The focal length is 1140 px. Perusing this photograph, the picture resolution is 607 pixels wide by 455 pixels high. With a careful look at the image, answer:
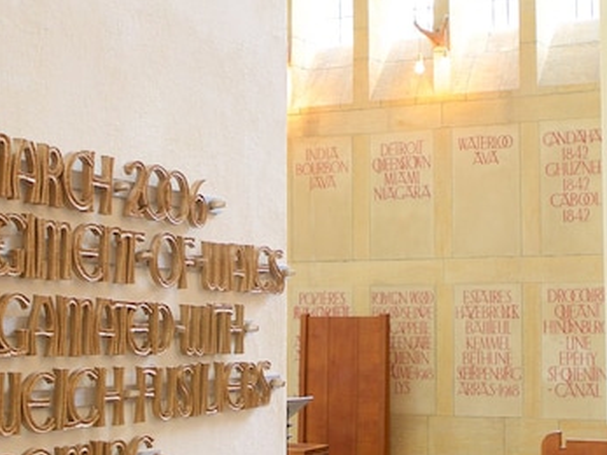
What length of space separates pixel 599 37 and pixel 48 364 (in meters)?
8.10

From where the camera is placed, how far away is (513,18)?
11046mm

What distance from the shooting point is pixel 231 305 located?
271 cm

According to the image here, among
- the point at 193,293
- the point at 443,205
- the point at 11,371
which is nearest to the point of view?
the point at 11,371

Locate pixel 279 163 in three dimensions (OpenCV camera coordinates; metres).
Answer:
(-0.06, -0.16, 2.98)

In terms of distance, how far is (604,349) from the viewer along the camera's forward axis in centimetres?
956

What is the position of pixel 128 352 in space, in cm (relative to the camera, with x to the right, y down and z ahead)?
(-36, 26, 232)

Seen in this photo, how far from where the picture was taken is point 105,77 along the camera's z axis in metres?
2.36

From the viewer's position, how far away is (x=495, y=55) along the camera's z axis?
34.9 ft

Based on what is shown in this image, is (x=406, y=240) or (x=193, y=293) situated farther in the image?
(x=406, y=240)

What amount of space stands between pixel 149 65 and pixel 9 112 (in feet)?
1.57

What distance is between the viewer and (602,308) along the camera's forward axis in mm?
9628

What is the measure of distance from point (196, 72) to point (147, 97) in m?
0.22

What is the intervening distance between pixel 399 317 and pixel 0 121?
838 cm

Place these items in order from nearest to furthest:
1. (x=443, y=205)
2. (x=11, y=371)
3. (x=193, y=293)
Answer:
1. (x=11, y=371)
2. (x=193, y=293)
3. (x=443, y=205)

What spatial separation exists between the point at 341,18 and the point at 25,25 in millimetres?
9599

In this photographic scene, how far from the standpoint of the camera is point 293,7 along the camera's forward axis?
37.1 feet

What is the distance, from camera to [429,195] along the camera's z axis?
1032 centimetres

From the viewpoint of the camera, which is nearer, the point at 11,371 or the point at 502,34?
the point at 11,371

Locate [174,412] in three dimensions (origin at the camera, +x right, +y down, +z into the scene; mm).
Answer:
(-283, 403, 2450)

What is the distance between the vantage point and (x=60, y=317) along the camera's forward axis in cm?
213

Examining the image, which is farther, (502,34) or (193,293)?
(502,34)

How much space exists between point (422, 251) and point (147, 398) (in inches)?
316
